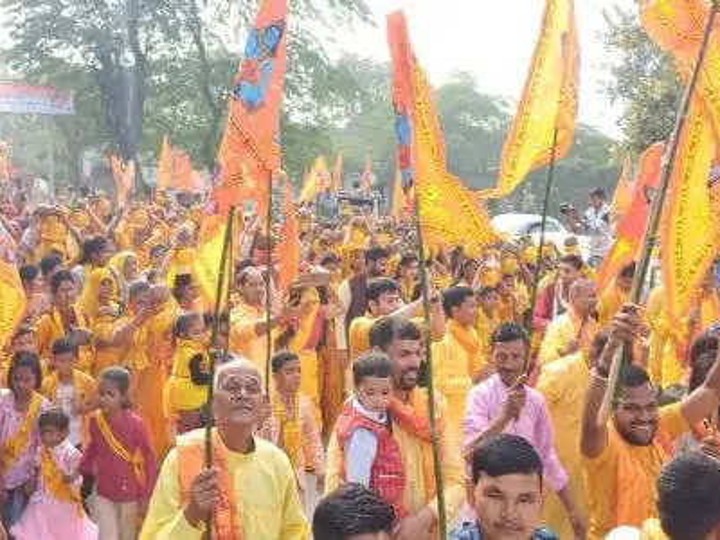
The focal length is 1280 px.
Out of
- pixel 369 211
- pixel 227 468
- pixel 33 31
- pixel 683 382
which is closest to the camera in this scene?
pixel 227 468

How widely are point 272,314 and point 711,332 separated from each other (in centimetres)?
293

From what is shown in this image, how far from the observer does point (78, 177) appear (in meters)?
46.3

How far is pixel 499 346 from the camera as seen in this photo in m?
5.38

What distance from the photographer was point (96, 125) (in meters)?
36.6

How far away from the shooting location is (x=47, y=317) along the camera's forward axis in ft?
26.0

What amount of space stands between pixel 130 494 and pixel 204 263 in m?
1.47

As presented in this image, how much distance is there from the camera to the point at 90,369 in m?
7.98

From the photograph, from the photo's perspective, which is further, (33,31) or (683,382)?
(33,31)

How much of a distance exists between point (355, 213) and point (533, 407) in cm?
1796

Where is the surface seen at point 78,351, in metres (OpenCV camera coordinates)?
(-1.68, 0.49, 7.62)

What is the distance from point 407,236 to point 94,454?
1488cm

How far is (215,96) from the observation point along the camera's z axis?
36143 mm

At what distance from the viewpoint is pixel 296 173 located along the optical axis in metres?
37.5

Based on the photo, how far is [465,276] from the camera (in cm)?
1173

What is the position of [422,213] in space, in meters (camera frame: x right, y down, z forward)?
(0.22, -0.20, 4.62)

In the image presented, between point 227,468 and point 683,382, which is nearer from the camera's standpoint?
point 227,468

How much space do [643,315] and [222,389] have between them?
1364 millimetres

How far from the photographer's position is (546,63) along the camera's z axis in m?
5.41

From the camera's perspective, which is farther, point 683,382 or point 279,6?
point 683,382

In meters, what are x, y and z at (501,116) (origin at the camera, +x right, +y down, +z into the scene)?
(7.00, -7.62, 63.31)

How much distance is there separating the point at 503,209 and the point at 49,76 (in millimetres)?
22520

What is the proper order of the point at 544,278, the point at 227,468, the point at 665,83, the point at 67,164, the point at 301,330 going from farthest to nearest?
the point at 67,164, the point at 665,83, the point at 544,278, the point at 301,330, the point at 227,468
